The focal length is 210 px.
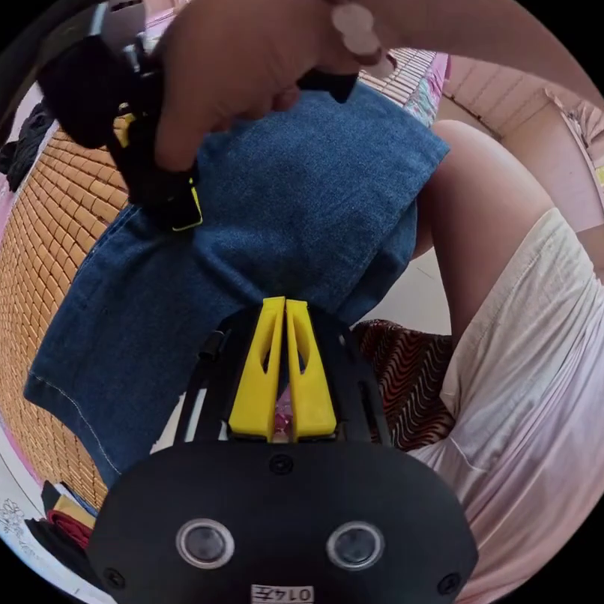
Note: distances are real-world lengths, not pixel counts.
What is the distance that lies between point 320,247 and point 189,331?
0.515 feet

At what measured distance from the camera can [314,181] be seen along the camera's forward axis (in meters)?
0.204

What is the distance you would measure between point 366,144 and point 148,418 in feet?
1.394

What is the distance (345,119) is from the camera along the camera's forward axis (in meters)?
0.214

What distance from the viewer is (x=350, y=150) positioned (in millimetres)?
210

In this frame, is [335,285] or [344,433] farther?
[335,285]

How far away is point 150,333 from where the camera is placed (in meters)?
0.191

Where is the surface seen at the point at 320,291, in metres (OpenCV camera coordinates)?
(0.018, -0.010, 0.207)

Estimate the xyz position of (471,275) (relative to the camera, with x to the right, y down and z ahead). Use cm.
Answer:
(23.8, -3.6, 23.8)

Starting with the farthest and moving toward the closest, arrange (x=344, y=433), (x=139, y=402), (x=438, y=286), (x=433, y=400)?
(x=438, y=286) > (x=433, y=400) > (x=139, y=402) > (x=344, y=433)

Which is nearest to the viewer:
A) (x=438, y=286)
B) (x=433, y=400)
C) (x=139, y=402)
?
(x=139, y=402)

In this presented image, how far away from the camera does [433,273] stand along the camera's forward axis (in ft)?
3.372

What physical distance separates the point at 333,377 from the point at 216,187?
0.233 m

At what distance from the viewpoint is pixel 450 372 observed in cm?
24.8

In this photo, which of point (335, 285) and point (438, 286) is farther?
point (438, 286)

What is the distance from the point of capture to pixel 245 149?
0.205 meters

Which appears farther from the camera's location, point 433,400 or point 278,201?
point 433,400

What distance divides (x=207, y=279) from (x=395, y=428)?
1.394 feet

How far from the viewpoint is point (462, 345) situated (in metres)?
0.238

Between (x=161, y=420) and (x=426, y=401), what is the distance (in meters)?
0.407

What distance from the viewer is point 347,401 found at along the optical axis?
70 mm

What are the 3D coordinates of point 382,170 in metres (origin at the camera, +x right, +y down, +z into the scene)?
(0.096, -0.153, 0.208)

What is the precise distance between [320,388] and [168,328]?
190 mm
